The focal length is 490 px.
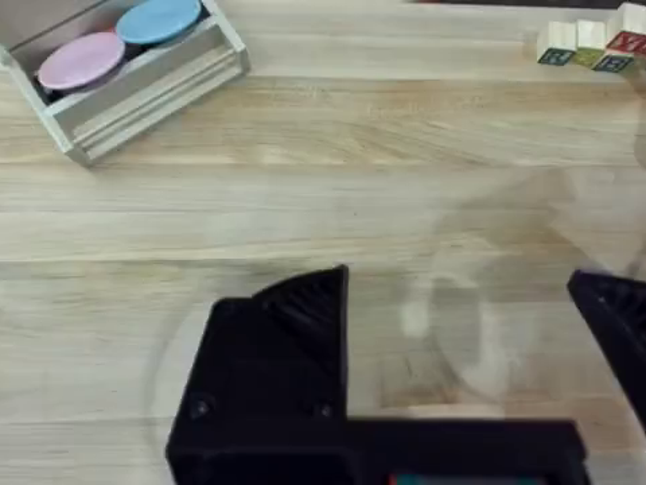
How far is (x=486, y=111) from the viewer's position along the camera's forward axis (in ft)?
1.635

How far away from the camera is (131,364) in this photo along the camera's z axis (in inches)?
17.37

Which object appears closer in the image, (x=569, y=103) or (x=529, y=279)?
(x=529, y=279)

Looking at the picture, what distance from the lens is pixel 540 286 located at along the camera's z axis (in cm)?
46.5

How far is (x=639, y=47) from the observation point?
18.71 inches

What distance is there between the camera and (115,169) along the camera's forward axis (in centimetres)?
47.7

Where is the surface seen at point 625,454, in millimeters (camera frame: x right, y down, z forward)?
(280, 196, 437)

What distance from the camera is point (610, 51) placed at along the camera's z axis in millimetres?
483

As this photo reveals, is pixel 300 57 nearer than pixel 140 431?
No

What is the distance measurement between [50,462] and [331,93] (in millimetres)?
418

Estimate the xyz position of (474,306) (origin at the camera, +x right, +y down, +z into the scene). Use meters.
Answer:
(0.145, 0.061, 0.459)

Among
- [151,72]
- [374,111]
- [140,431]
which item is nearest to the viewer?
[140,431]

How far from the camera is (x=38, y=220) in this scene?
18.30 inches

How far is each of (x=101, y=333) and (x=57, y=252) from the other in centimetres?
8.5

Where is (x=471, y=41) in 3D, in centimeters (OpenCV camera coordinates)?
(15.8, -21.3, 51.4)

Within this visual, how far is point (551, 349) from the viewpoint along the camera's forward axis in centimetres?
45.3

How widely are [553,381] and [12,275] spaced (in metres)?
0.504

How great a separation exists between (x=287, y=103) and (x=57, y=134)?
8.16 inches

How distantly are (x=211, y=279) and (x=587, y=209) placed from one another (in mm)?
376

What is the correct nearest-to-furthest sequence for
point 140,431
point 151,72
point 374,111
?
point 140,431 < point 151,72 < point 374,111

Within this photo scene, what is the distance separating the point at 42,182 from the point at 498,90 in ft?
1.498

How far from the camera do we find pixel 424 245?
47.0 cm
